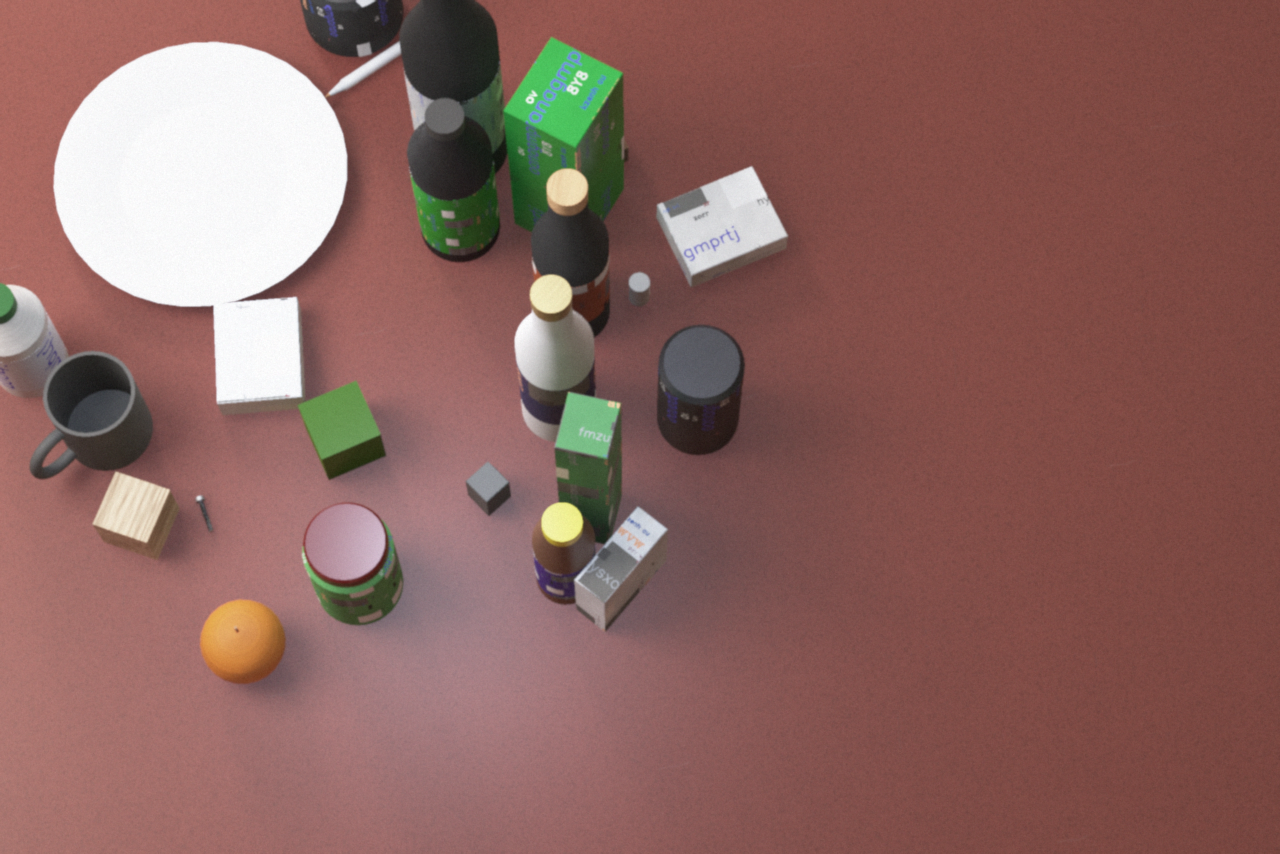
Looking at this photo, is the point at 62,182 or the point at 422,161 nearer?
the point at 422,161

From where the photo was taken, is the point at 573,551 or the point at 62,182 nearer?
the point at 573,551

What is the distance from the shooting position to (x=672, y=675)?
197.0 centimetres

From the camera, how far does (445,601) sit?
1990 millimetres

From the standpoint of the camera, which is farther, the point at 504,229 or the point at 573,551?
the point at 504,229

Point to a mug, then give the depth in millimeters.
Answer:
[93,415], 2039 millimeters

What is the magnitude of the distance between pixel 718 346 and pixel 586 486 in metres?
0.15

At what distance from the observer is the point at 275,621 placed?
1.94 metres

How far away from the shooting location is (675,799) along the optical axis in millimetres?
1936

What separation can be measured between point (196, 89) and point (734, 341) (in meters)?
0.54

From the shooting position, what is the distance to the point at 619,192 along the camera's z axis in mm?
2105

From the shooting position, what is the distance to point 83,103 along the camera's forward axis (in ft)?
6.96

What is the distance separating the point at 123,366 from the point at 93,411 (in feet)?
0.28

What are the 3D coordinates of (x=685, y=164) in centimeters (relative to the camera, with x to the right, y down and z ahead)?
(3.8, -22.0, 212.3)

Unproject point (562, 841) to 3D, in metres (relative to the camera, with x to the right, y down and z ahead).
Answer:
(-0.059, 0.315, 1.925)

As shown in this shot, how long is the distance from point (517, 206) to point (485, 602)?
1.074 ft

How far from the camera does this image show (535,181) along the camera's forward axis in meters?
2.00

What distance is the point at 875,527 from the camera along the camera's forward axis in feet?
6.60

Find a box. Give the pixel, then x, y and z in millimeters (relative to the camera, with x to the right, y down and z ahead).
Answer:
[565,131], at (-56, -222, 1907)
